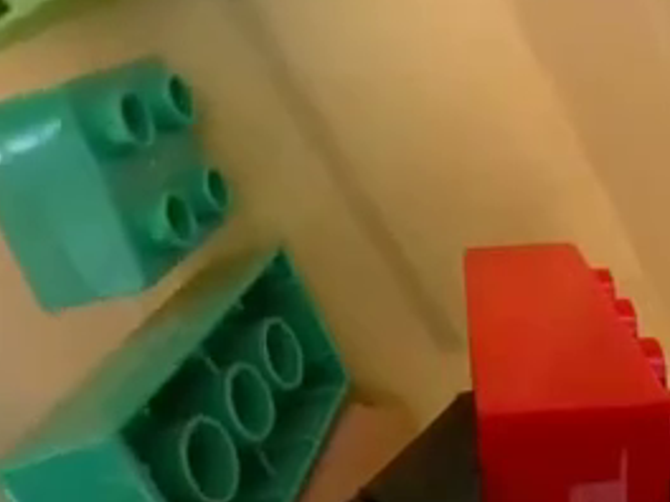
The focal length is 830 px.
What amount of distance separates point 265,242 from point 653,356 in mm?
87

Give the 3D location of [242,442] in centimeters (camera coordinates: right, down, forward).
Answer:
(-1.3, 2.9, 13.0)

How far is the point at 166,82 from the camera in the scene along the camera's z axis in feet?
0.467

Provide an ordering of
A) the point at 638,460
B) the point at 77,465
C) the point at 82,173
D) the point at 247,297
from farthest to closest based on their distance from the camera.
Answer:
1. the point at 247,297
2. the point at 82,173
3. the point at 77,465
4. the point at 638,460

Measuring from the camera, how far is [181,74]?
0.155m

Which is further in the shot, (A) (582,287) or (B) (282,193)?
(B) (282,193)

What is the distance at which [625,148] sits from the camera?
139 mm

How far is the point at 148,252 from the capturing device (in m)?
0.133

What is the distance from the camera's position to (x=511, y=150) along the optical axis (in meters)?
0.145

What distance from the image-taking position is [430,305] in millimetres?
159

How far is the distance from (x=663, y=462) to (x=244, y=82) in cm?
10.3

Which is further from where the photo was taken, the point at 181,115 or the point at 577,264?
the point at 181,115

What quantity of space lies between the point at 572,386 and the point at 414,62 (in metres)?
0.079

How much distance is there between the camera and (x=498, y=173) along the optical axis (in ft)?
0.482

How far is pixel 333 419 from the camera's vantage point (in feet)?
0.502

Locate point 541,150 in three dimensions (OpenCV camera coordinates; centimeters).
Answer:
(3.7, -1.8, 14.3)

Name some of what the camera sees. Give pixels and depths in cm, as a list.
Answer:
- red block (564, 452): 7.8 cm

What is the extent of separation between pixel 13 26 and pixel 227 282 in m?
0.050
